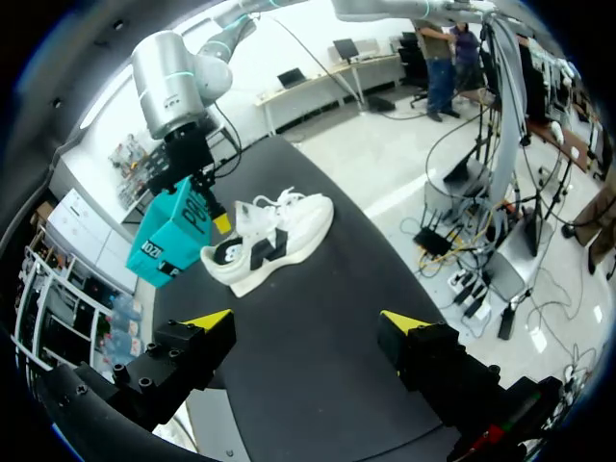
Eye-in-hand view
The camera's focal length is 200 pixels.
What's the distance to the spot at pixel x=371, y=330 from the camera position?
It's 27.4 cm away.
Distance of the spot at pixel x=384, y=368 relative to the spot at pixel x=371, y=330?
I'd say 6.4 cm.
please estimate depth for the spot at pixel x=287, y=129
That's 307.2 cm.
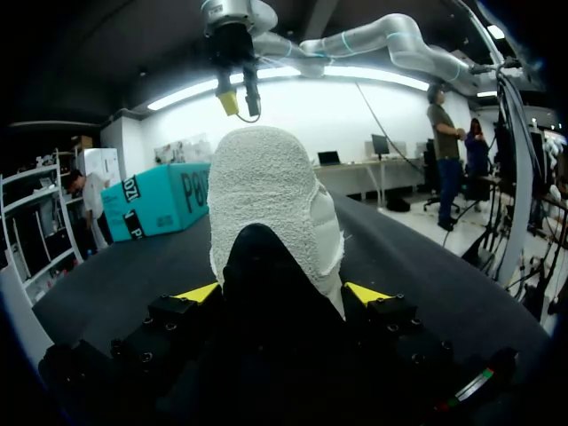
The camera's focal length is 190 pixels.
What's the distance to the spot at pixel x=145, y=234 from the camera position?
It's 38.1 cm away.
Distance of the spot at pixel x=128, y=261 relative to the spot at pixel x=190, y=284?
I'd say 19.8 cm.
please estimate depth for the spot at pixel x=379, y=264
That's 16.2 cm.
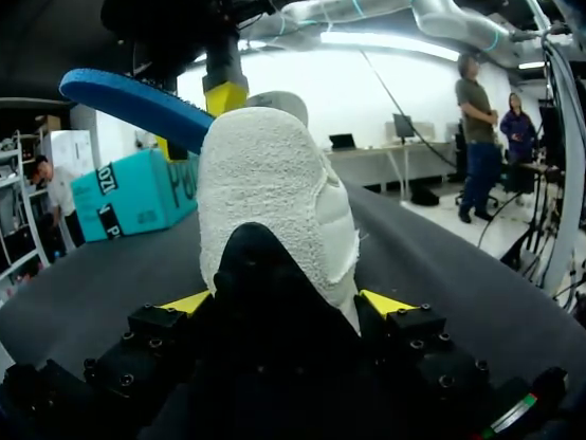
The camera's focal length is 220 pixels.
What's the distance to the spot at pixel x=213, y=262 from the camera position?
It's 8.1 cm away.
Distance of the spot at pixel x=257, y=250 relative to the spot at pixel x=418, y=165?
I'd say 394.2 cm.
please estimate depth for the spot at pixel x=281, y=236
That's 7.8 cm.
